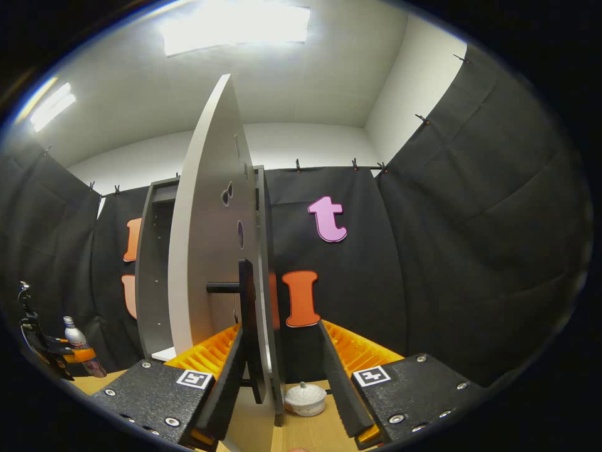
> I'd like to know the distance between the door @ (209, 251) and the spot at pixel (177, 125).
244.4 cm
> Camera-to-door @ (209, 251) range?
14.9 cm
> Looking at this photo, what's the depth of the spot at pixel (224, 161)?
20.8 cm
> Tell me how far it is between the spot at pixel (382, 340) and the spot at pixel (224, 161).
96.0 cm
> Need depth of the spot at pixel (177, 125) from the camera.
170.7 cm
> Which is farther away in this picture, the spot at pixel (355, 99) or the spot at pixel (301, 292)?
The spot at pixel (355, 99)
